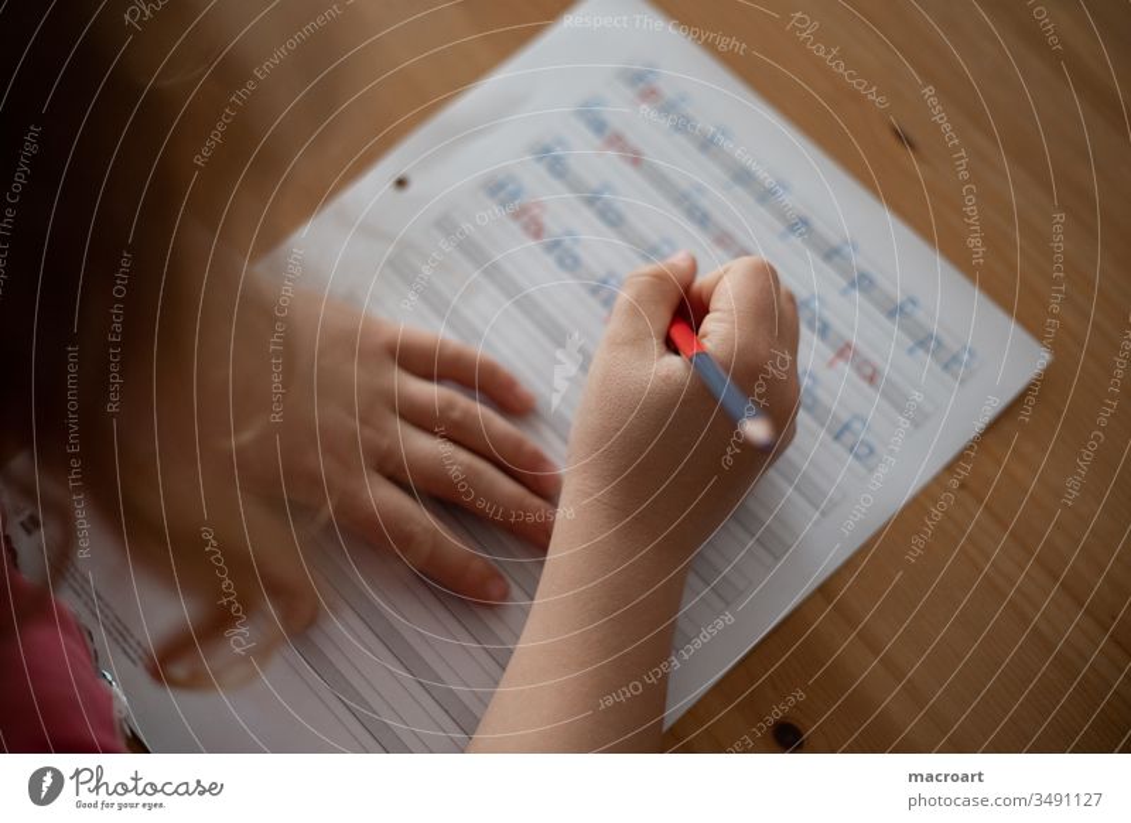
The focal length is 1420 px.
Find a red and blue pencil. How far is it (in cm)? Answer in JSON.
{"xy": [723, 386], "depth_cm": 32.9}
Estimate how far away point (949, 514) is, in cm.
33.2
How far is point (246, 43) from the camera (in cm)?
34.3
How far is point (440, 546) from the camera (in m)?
0.337
